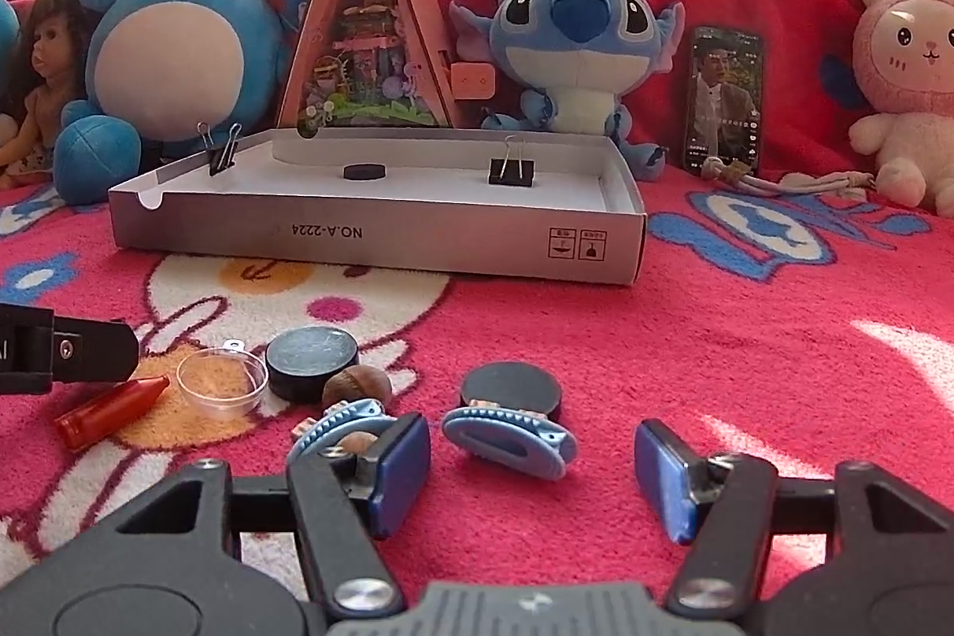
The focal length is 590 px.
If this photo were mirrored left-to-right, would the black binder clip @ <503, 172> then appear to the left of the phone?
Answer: no
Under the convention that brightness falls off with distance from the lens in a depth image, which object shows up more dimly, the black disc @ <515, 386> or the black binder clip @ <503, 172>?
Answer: the black binder clip
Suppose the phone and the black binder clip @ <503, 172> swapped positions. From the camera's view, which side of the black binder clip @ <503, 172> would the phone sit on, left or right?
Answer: left
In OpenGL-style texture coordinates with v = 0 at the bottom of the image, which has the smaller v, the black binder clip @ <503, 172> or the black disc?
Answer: the black disc
